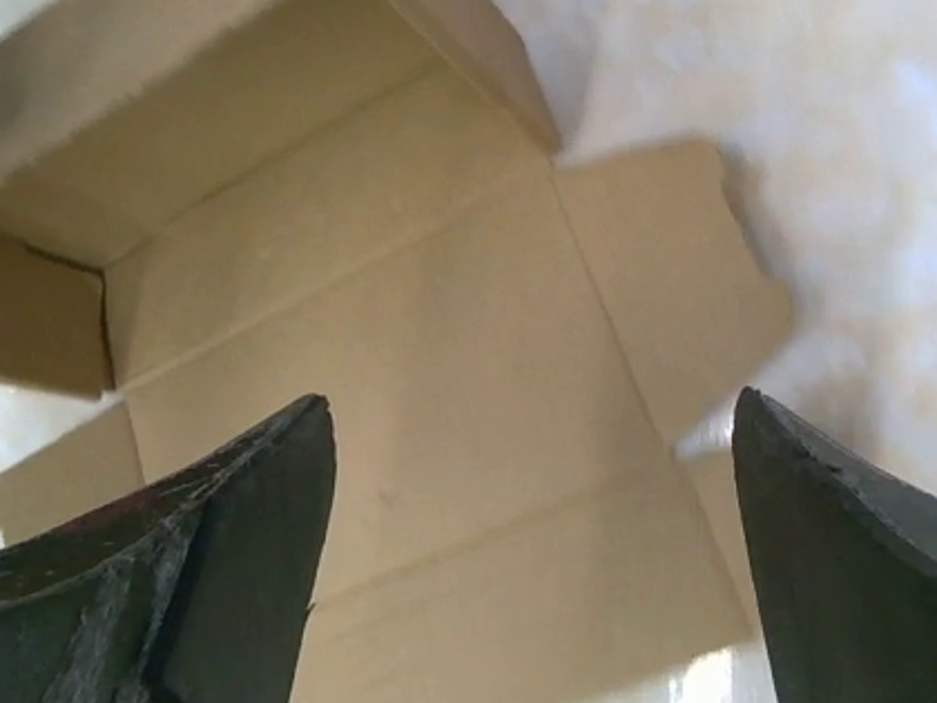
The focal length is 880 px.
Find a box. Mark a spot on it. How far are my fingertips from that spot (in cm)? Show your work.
Where the fingertips would meet: pixel (535, 412), depth ≈ 14.9 cm
Box: pixel (297, 195), depth ≈ 28.9 cm
Forward = object depth - fingertip depth = 28.9 - 14.9 = 14.0 cm
Right of the fingertips ≈ -8.2 cm
Down from the fingertips ≈ -5.3 cm
Total distance = sqrt(forward^2 + right^2 + down^2) = sqrt(14.0^2 + (-8.2)^2 + (-5.3)^2) = 17.1 cm
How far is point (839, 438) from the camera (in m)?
0.218
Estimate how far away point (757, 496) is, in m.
0.133
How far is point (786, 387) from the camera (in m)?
0.225
